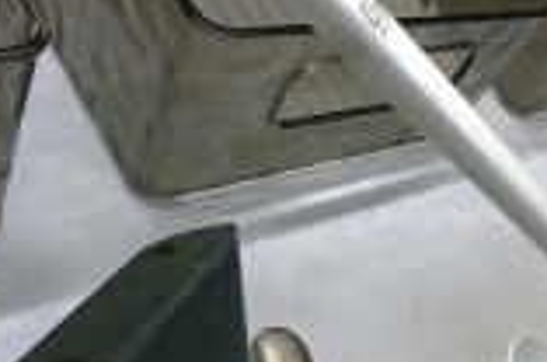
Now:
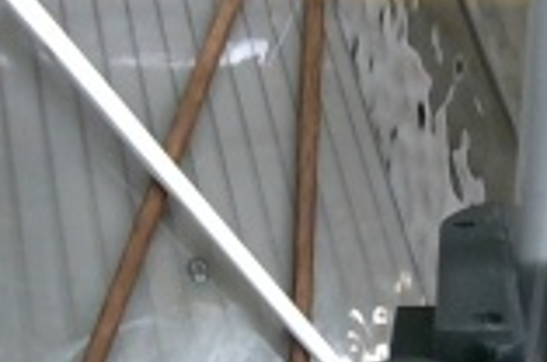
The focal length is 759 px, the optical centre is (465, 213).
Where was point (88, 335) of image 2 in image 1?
out of view
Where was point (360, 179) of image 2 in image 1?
out of view
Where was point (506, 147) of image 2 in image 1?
out of view
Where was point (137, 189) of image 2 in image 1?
out of view
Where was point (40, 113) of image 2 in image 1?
out of view
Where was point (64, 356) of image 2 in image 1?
out of view
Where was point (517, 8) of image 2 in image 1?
out of view
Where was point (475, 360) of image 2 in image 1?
on the gripper
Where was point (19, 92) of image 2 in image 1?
out of view
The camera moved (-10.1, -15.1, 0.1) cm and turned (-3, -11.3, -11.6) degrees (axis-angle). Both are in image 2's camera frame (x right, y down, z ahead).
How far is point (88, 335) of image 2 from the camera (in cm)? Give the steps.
In image 1: out of view, so can't triangulate
Estimated depth ≈ 20.7 cm
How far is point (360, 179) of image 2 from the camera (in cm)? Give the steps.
In image 1: out of view, so can't triangulate
Estimated depth ≈ 27.2 cm
